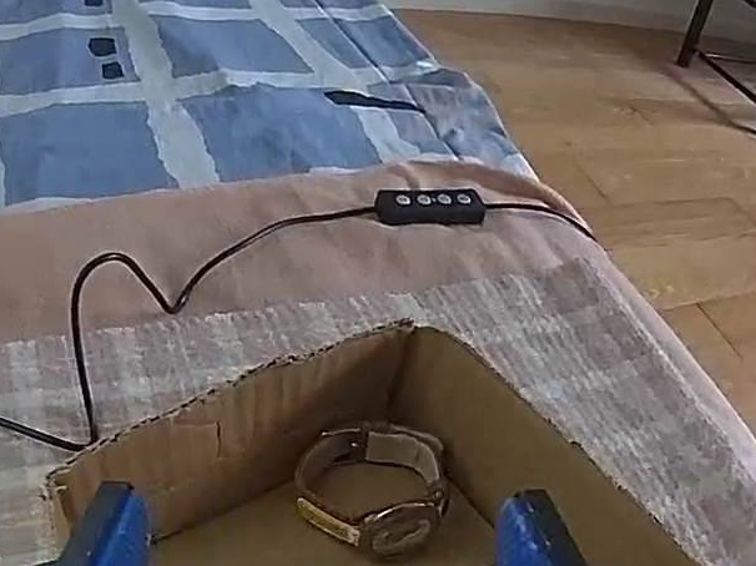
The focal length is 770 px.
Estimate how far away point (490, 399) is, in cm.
28.9
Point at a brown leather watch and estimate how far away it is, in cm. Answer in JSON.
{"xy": [393, 530], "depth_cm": 28.0}
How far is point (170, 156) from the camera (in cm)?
50.4
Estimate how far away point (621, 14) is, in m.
1.770
